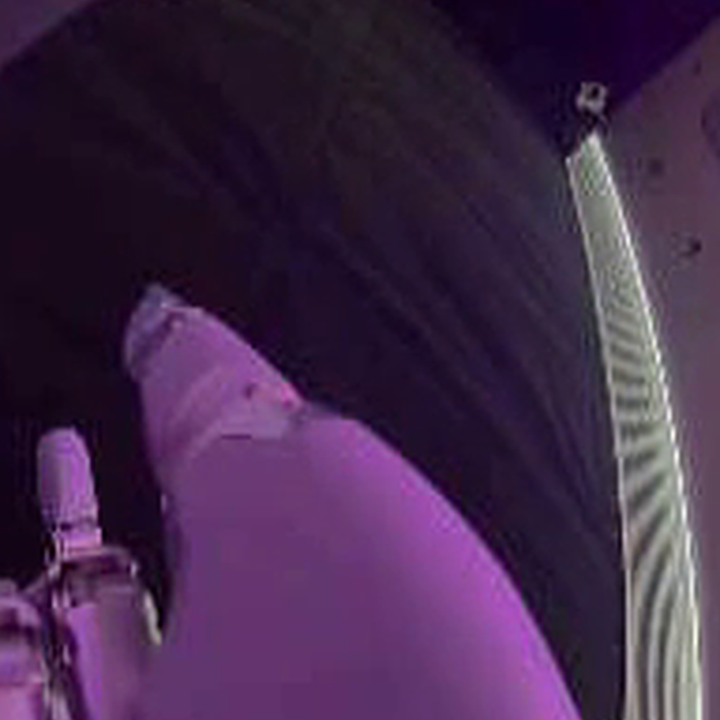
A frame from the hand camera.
<question>Tell me the distance from the viewpoint to the point at (x=485, y=384). (Unit: meters)</question>
<answer>approximately 1.23 meters</answer>
<question>Tell me the distance from the viewpoint to the point at (x=493, y=298). (Unit: meters)</question>
<answer>approximately 1.43 meters</answer>
<question>Tell me the distance from the viewpoint to the point at (x=444, y=181). (Unit: meters)</question>
<answer>approximately 1.55 meters</answer>
<question>Tell me the distance from the viewpoint to the point at (x=264, y=31). (Unit: meters)</question>
<answer>approximately 1.34 meters</answer>
<question>Tell me the distance from the viewpoint to the point at (x=549, y=421). (Unit: meters)</question>
<answer>approximately 1.37 meters</answer>
<question>Tell me the distance from the viewpoint to the point at (x=489, y=470). (Unit: meters)</question>
<answer>approximately 1.11 meters</answer>
<question>what is distance of the point at (x=421, y=301) to the camera
(Unit: meters)</question>
<answer>approximately 1.19 meters</answer>
<question>Checking: how far is the point at (x=421, y=301) from the point at (x=485, y=384)? (Unit: meters)</question>
<answer>approximately 0.22 meters</answer>
